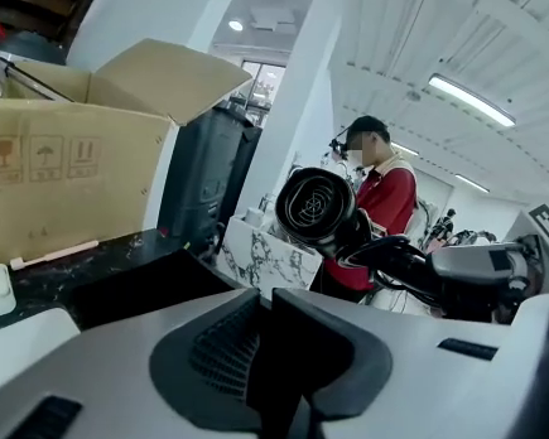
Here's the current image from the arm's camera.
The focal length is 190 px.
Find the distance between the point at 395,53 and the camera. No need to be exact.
157cm

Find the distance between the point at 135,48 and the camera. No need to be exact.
43cm

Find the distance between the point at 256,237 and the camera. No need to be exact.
86cm

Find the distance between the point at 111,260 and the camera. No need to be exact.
31cm

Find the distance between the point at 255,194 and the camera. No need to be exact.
138cm

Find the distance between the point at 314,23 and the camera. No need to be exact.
98cm

